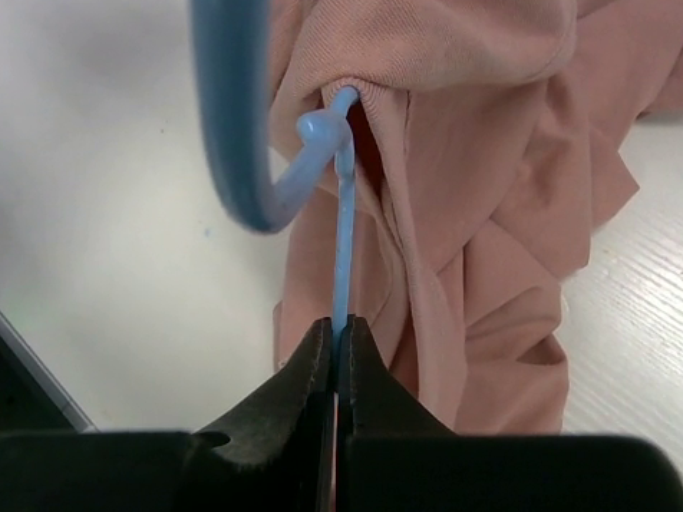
### Farther one, the spot at pixel (69,314) or the spot at pixel (637,416)?
the spot at pixel (69,314)

### How long would a straight line from the spot at pixel (530,159) to the spot at pixel (69,314) be? I need it in centimetres.
29.4 centimeters

### At what distance from the camera does the spot at pixel (604,182) appear? I need it in centimetres.
27.4 centimeters

### Does the camera see the spot at pixel (46,256) from a shorter distance than the spot at pixel (320,263)?
no

### Where along the depth axis is the spot at pixel (518,263), counting from the camera? I need it in centimetres.
25.7 centimeters

### What distance is the spot at pixel (530,159) from the camera at? I need it in centimetres.
25.9 centimeters

### What's the spatial distance between the spot at pixel (46,256) and the spot at pixel (320,263)? I need it in centimetres.
21.6 centimeters

